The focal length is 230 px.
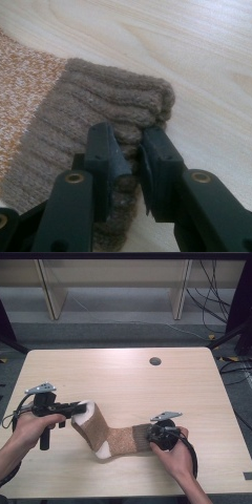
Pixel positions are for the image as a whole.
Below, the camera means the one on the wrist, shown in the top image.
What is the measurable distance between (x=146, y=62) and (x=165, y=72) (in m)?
0.015

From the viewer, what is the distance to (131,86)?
104 mm

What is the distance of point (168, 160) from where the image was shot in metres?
0.075

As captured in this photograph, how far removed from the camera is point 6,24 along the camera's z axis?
6.69 inches

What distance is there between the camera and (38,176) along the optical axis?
0.325 feet

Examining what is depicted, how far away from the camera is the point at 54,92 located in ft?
0.431

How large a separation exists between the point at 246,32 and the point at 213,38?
23 mm

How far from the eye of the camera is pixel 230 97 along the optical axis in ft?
0.497

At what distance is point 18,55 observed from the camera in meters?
0.155

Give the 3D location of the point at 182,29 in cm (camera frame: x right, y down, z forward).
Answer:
(4.0, -7.0, 17.0)

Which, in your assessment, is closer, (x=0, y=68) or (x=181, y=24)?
(x=0, y=68)

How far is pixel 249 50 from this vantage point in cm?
16.4

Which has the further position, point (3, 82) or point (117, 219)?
point (3, 82)

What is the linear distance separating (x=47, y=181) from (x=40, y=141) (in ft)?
0.079

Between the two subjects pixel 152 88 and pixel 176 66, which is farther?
pixel 176 66

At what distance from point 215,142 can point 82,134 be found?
0.269 ft

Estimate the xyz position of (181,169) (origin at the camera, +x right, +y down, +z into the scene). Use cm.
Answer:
(1.7, 1.4, 7.5)
